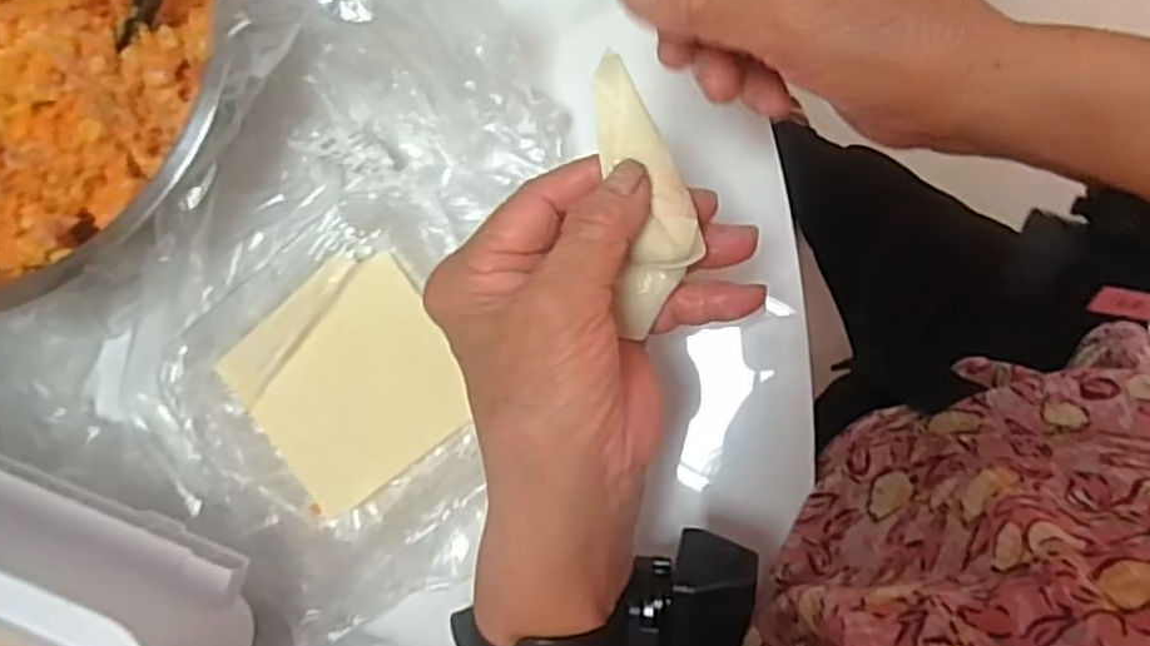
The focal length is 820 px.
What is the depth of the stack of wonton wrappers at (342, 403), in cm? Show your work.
Edge pixels: (290, 295), (415, 464)
Physical span: about 9.4 cm
Span in pixels = sqrt((415 - 290)^2 + (464 - 295)^2) = 210 px
Distance = focal length * physical span / span in pixels = 820 * 9.4 / 210 = 36.7 cm
